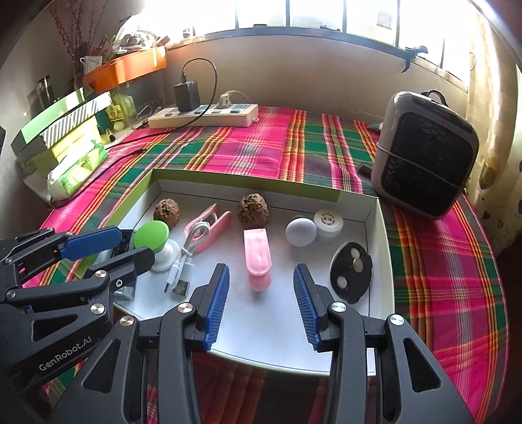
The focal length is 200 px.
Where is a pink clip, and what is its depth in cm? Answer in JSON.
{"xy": [256, 242], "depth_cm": 14.9}
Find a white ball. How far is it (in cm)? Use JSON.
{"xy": [301, 231], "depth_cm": 16.0}
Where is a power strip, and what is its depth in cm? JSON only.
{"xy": [238, 115], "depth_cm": 33.7}
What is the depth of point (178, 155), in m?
0.29
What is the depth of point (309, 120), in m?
0.38
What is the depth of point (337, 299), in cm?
13.8
